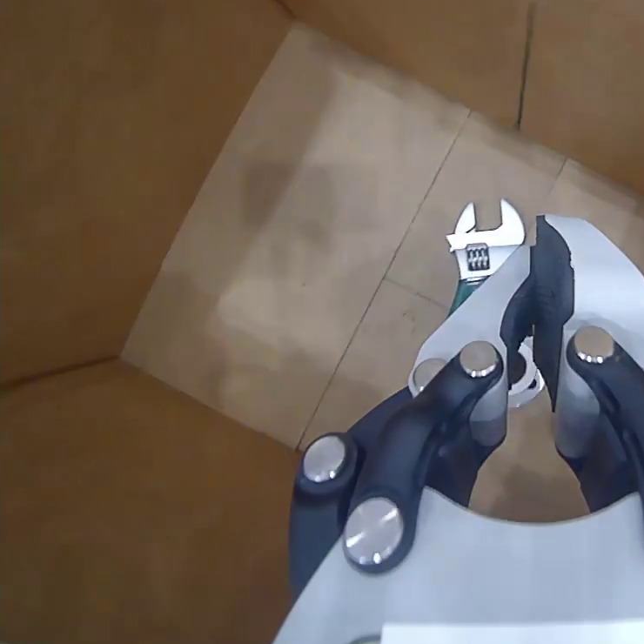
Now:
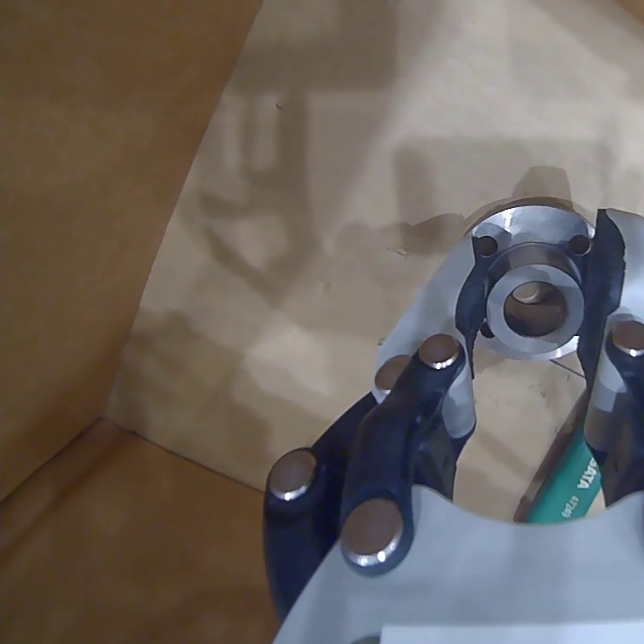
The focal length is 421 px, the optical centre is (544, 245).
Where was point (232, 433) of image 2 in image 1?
[203, 363]
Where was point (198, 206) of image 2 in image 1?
[204, 206]
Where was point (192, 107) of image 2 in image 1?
[208, 148]
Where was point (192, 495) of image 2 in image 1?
[169, 404]
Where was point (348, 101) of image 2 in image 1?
[289, 143]
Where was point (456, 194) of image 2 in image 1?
[347, 187]
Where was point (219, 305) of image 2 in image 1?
[207, 266]
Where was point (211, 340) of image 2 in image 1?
[199, 291]
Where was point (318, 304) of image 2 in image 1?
[267, 261]
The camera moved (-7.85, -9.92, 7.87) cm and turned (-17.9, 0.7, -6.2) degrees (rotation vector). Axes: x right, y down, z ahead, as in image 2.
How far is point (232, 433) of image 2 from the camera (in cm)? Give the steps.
Same point in image 1: (203, 363)
Lens distortion: too large to triangulate
Estimated depth ≈ 15.4 cm
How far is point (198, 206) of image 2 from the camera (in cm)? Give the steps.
Same point in image 1: (204, 206)
Lens distortion: too large to triangulate
Estimated depth ≈ 12.8 cm
